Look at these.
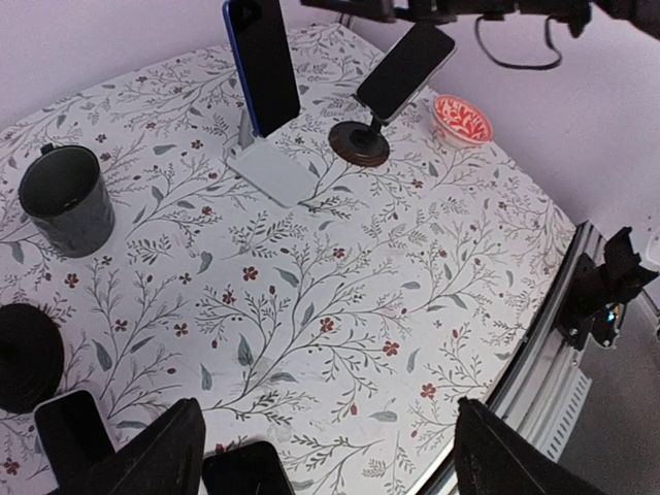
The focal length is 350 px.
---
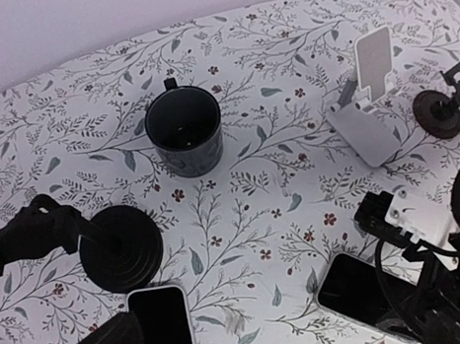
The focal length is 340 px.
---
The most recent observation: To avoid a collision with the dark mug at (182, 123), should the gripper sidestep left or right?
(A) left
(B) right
(B) right
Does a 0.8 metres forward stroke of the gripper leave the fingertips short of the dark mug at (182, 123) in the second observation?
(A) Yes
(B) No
(B) No
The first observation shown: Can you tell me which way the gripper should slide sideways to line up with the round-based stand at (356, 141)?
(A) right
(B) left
(A) right
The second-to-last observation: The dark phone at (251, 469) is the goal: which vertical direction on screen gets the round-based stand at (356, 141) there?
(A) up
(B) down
(B) down
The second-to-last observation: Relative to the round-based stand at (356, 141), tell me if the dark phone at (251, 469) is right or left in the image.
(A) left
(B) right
(A) left
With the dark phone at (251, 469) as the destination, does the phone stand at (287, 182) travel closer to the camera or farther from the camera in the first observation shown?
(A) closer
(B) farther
(A) closer
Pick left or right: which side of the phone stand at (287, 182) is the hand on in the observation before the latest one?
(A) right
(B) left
(A) right
